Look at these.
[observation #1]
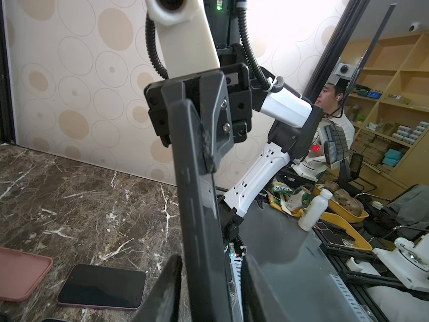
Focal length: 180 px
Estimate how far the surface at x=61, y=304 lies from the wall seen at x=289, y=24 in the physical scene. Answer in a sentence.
From the wall seen at x=289, y=24 to the surface at x=61, y=304 it is 88.6 centimeters.

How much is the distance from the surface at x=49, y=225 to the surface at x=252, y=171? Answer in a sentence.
Measured in 3D, the distance from the surface at x=49, y=225 to the surface at x=252, y=171 is 50.8 centimeters.

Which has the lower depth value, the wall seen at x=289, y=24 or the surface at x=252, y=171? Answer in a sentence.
The wall seen at x=289, y=24 and the surface at x=252, y=171 differ in depth, and the closer of them is the surface at x=252, y=171.

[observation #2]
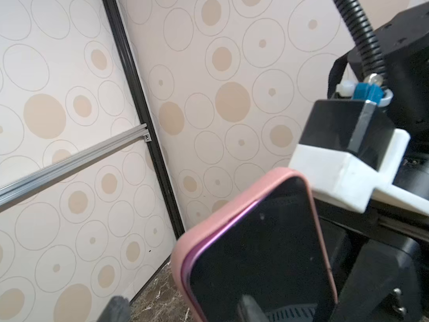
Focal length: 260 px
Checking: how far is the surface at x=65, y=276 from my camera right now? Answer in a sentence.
Seen from the camera, the surface at x=65, y=276 lies at a depth of 62.8 centimeters.

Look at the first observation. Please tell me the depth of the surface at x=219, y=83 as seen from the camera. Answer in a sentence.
Seen from the camera, the surface at x=219, y=83 lies at a depth of 13.8 centimeters.

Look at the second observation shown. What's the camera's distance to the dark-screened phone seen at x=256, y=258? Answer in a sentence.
The distance between the camera and the dark-screened phone seen at x=256, y=258 comes out to 12.4 centimeters.

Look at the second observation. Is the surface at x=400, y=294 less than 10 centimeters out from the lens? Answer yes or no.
no

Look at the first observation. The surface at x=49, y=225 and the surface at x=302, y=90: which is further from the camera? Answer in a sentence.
Of the surface at x=49, y=225 and the surface at x=302, y=90, the one sitting further away is the surface at x=302, y=90.

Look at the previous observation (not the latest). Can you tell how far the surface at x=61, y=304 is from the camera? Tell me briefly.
The depth of the surface at x=61, y=304 is 31.1 centimeters.

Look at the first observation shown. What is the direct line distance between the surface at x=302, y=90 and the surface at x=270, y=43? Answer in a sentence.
From the surface at x=302, y=90 to the surface at x=270, y=43 it is 20.3 centimeters.

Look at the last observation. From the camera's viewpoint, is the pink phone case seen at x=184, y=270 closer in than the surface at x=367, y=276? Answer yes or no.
yes

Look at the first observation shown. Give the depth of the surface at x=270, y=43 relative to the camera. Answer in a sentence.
Relative to the camera, the surface at x=270, y=43 sits at a depth of 62.0 centimeters.

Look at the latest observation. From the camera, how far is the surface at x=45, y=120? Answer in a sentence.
The distance between the lens and the surface at x=45, y=120 is 61.2 centimeters.

